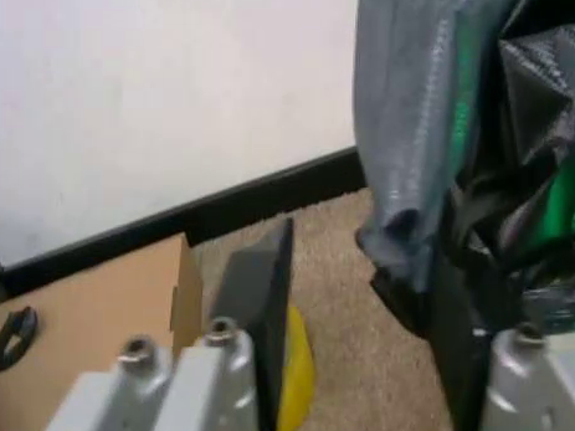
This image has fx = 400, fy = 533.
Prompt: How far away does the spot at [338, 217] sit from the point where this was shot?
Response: 21.0 in

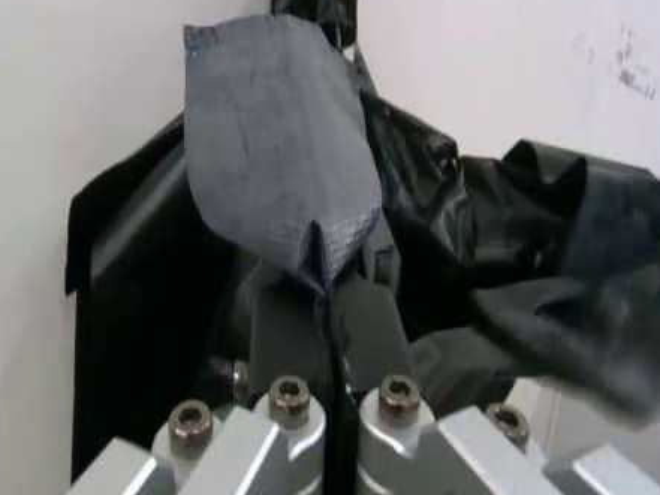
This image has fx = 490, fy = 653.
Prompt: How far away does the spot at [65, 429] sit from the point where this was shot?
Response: 11.1 in

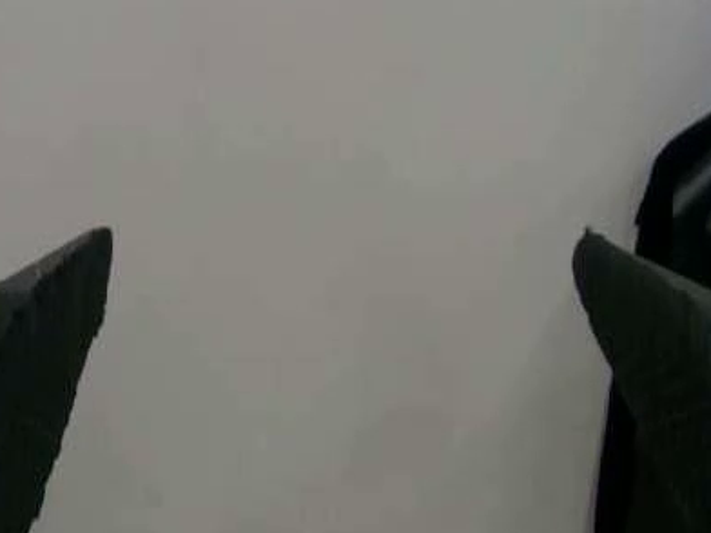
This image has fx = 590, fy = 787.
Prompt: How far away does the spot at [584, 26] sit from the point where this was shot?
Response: 17.5 in

